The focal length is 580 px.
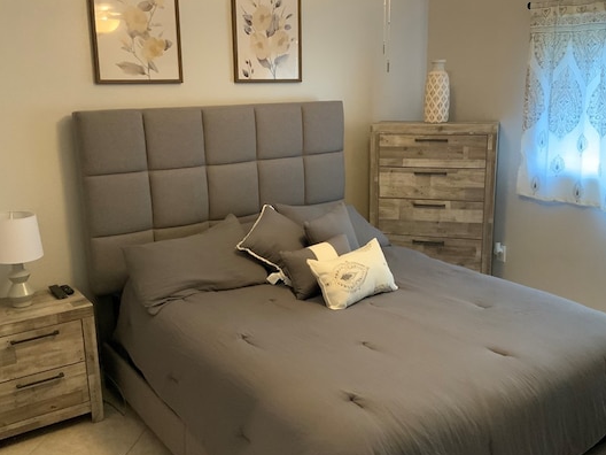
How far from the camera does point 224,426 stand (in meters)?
2.08

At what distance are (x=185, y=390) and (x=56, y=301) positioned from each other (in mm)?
922

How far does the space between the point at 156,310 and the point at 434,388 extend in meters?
1.36

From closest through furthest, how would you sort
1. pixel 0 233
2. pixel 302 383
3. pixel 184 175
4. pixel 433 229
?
pixel 302 383
pixel 0 233
pixel 184 175
pixel 433 229

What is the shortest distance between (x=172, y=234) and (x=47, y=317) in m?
0.78

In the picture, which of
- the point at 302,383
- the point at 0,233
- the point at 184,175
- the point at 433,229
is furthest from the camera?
the point at 433,229

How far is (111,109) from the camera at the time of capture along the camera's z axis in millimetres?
3018

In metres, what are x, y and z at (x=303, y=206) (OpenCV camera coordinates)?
(0.00, -0.13, 3.61)

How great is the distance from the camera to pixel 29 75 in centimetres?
283

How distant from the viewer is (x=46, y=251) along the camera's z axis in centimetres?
303

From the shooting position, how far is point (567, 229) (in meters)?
3.60

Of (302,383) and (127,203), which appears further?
(127,203)

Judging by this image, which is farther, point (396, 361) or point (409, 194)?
point (409, 194)

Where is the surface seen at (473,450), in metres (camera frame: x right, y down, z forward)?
(0.52, 0.69, 1.81)

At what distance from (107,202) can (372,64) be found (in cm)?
209

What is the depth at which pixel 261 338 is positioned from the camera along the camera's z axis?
7.58 ft

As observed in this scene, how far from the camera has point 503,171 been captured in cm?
391

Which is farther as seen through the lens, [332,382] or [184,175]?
[184,175]

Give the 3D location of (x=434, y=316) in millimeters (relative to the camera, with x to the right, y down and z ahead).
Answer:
(556, 376, 2476)

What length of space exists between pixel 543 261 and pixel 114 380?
270cm

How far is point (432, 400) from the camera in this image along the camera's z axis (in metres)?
1.84

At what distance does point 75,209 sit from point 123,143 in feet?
1.47

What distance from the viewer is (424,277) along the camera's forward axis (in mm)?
2976
